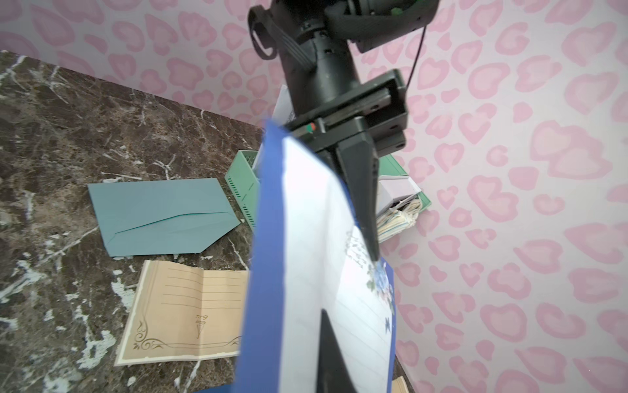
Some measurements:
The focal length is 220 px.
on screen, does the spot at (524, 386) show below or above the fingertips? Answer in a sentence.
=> In the photo, the spot at (524, 386) is below the fingertips.
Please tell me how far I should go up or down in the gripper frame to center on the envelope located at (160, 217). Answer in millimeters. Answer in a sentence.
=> In the gripper's frame, the vertical correction needed to align with the envelope located at (160, 217) is 116 millimeters down.
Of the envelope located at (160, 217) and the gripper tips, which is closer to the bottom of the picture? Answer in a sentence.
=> The gripper tips are nearer the bottom of the picture than the envelope located at (160, 217).
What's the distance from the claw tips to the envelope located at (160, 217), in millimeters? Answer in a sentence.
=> Distance from the claw tips to the envelope located at (160, 217) is estimated at 400 millimeters.
